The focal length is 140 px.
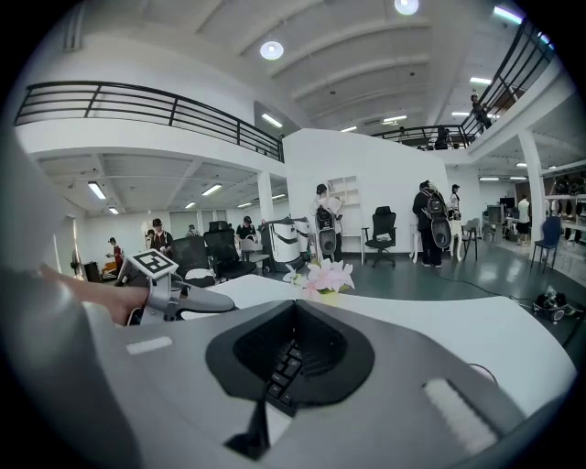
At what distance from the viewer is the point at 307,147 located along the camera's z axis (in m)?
3.081

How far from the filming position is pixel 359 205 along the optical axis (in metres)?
2.677

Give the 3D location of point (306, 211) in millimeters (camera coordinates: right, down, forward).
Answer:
(270, -523, 3307)

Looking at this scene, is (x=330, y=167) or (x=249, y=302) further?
(x=330, y=167)

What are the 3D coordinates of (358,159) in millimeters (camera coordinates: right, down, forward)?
(1328, -1530, 2554)

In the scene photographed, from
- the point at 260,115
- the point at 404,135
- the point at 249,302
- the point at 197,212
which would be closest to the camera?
the point at 249,302

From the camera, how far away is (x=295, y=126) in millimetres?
4324

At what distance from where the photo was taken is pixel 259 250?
248.7 centimetres

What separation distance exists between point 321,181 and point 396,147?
5.804ft

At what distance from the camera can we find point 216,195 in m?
4.278

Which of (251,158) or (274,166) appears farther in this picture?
(274,166)

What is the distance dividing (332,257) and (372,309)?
215.0 centimetres

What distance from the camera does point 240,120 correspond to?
2447 mm

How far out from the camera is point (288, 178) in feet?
11.332

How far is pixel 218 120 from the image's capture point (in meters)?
2.102

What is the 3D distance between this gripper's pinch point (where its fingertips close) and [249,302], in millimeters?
433

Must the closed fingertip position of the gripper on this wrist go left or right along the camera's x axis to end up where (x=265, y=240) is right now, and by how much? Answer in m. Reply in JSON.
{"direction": "left", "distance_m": 0.546}

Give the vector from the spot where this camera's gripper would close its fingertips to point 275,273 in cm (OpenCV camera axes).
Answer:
(-36.2, 70.0, 236.9)

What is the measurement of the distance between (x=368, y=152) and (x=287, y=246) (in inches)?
100.23

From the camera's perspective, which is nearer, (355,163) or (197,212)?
(355,163)

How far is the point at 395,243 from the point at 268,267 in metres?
2.347

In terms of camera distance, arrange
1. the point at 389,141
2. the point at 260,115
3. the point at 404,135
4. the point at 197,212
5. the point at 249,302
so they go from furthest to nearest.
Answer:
the point at 197,212 → the point at 260,115 → the point at 404,135 → the point at 389,141 → the point at 249,302

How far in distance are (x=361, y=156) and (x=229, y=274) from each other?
10.444 feet

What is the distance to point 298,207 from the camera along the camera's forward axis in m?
3.418

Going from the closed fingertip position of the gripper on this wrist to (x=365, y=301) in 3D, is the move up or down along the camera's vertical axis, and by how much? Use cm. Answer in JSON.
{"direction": "down", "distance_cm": 16.6}

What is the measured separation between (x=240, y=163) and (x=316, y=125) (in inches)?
195.88

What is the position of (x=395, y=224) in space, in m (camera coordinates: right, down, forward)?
(1.967, -0.154, 2.372)
